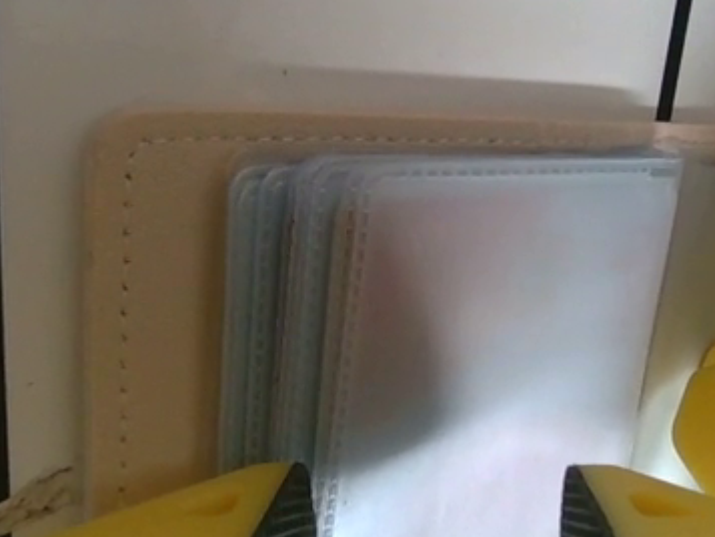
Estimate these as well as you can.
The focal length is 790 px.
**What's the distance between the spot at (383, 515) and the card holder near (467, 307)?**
The straight-line distance between the spot at (383, 515) and the card holder near (467, 307) is 29mm.

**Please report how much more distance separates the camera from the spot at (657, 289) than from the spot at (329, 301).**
The depth gap between the spot at (329, 301) and the farther spot at (657, 289) is 30mm.

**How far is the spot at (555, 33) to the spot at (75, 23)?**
Measured point to point, the spot at (555, 33) and the spot at (75, 23) are 64mm apart.

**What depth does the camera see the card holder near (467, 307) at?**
Seen from the camera, the card holder near (467, 307) lies at a depth of 101mm.

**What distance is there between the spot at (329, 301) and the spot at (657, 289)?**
The straight-line distance between the spot at (329, 301) and the spot at (657, 289) is 59mm.

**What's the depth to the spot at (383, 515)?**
From where the picture was taken, the spot at (383, 515) is about 106mm away.

